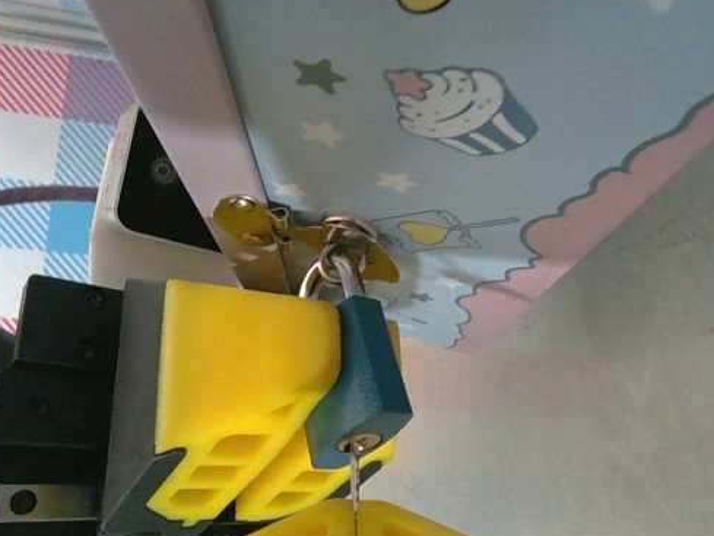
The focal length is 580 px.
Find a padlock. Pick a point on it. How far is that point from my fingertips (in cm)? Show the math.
Where the fingertips would meet: at (355, 530), depth ≈ 9.3 cm
Padlock: at (364, 411), depth ≈ 9.7 cm
Forward = object depth - fingertip depth = 9.7 - 9.3 = 0.4 cm
Right of the fingertips ≈ 0.1 cm
Down from the fingertips ≈ -1.9 cm
Total distance = √(forward² + right² + down²) = √(0.4² + 0.1² + (-1.9)²) = 1.9 cm
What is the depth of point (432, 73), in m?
0.07
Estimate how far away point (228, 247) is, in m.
0.12
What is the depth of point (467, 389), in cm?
25.6
